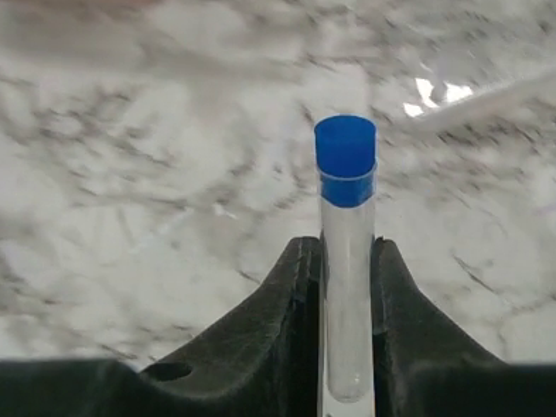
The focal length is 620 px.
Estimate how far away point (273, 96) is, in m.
0.340
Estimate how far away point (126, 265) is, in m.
0.381
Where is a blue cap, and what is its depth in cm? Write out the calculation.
Position in the image: (344, 133)
Edge pixels: (345, 116), (345, 207)
Span in pixels = 207 − 116 = 91 px
Physical span ≈ 1.9 cm
Depth = focal length × physical span ÷ span in pixels = 620 × 1.9 ÷ 91 = 12.9 cm
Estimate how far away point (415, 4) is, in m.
0.306
